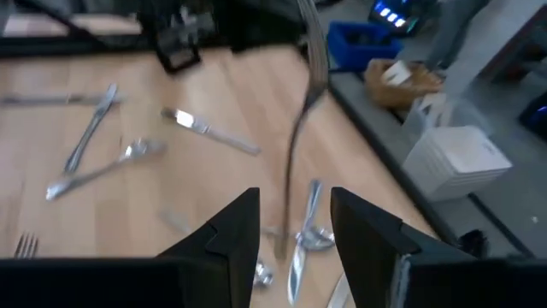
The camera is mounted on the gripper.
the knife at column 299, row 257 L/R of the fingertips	Right
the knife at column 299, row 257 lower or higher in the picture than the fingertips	Lower
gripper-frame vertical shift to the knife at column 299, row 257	Down by 24.0 centimeters
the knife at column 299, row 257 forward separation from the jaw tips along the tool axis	24.1 centimeters
